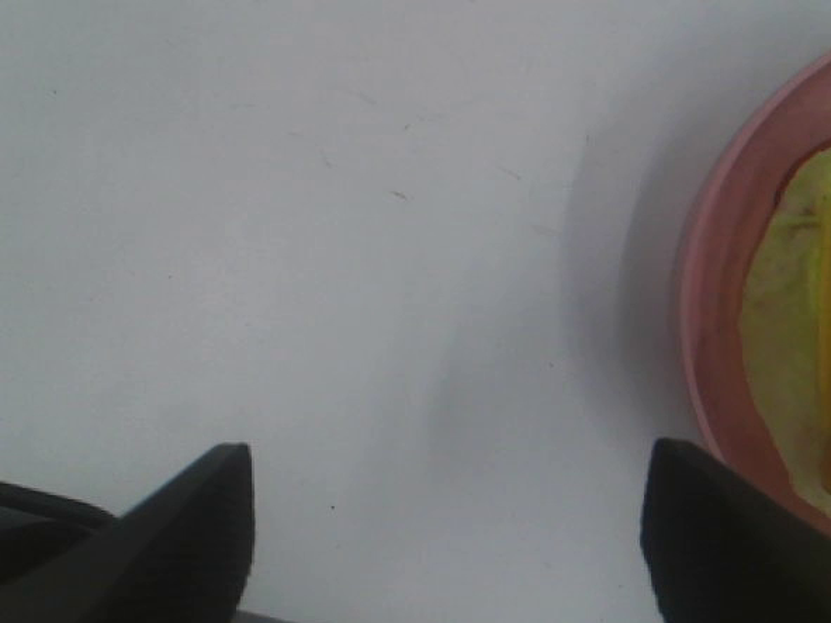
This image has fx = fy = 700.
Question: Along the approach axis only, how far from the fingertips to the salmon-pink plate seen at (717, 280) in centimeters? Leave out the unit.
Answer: 14.5

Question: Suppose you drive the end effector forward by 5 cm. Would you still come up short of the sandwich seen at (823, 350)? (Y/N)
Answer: Y

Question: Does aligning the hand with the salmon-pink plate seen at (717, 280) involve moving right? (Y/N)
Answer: Y

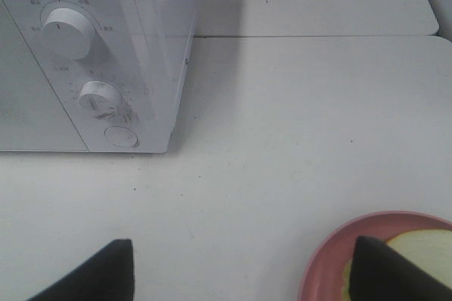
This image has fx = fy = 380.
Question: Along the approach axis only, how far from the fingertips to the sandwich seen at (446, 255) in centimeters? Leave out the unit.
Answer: 17.2

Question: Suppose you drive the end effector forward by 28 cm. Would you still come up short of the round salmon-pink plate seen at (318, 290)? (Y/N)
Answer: N

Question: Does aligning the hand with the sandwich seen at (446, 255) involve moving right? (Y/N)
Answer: Y

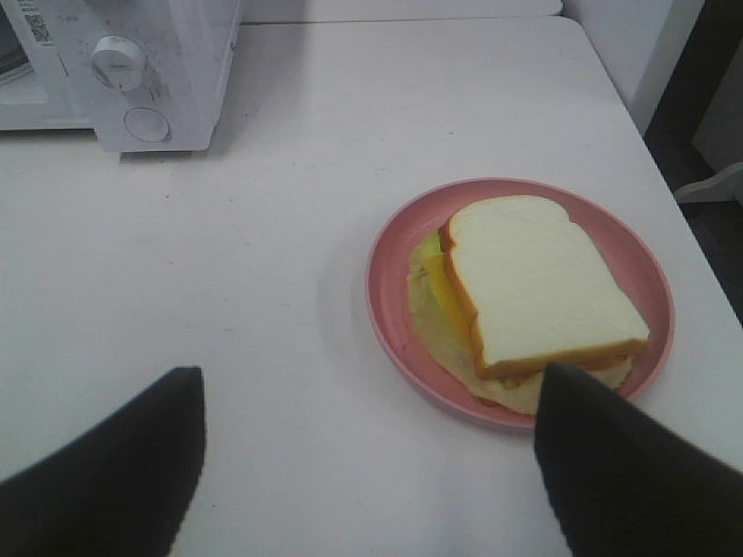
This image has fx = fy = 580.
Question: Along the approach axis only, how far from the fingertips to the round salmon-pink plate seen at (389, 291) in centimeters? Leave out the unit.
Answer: 27.8

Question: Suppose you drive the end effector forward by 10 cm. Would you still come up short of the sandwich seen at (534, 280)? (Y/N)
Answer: Y

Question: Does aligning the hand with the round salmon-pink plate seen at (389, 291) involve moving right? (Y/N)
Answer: Y

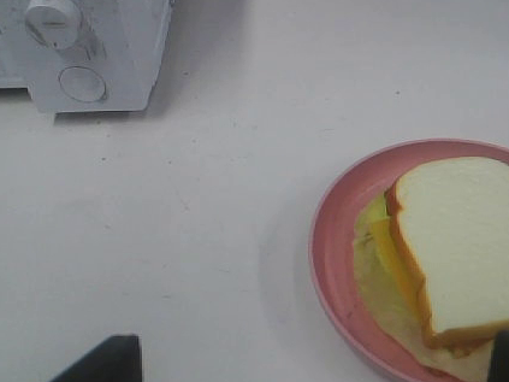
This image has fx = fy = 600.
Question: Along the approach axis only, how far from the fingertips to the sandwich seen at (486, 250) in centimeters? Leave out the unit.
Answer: 23.5

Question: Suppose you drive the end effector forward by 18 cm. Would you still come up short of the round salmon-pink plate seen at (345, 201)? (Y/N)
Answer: Y

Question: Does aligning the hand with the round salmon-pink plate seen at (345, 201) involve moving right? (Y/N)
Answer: Y

